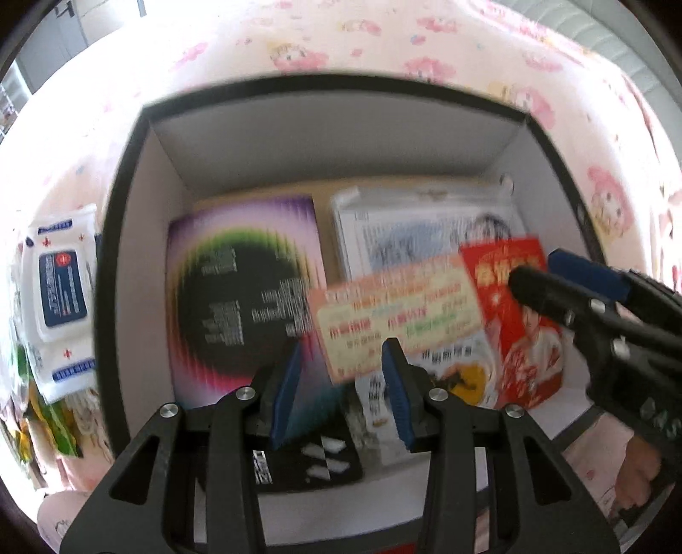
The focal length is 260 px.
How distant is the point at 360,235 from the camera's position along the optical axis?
0.567 ft

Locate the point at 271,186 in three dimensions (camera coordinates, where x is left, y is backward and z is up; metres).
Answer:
(0.058, -0.209, 0.079)

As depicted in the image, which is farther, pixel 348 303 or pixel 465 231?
pixel 465 231

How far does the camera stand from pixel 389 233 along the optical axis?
0.18 m

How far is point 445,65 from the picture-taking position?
267 mm

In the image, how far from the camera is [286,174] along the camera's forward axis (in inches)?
7.96

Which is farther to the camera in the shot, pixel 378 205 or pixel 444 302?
pixel 378 205

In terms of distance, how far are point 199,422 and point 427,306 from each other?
0.14m

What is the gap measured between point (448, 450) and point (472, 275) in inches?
5.61

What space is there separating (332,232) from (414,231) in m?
0.06

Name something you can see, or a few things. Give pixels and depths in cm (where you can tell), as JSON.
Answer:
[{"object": "plastic-wrapped white-and-blue pack", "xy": [417, 221], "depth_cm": 18.2}, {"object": "black-rimmed box", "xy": [128, 238]}, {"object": "pink sleeve", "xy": [601, 454]}, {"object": "purple-and-black booklet", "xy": [238, 298], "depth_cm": 14.9}, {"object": "orange card", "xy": [396, 307], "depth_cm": 16.0}, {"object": "red packet", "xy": [524, 341], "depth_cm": 16.0}]

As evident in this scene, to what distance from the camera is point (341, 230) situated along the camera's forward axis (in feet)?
0.56

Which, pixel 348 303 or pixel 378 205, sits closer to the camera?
pixel 348 303

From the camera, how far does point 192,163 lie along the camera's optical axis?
0.533 ft

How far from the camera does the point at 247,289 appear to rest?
0.497 ft

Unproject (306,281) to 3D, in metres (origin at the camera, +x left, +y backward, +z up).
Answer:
(0.019, -0.157, -0.002)

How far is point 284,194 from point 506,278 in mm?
180

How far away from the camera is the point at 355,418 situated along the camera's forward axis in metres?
0.14
